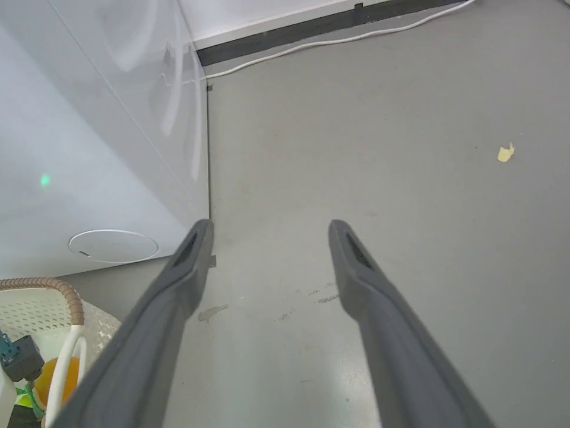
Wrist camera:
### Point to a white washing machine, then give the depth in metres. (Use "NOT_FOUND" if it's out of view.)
(32, 148), 0.23m

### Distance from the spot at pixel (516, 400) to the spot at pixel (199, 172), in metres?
0.52m

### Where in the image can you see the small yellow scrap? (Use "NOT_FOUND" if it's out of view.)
(506, 153)

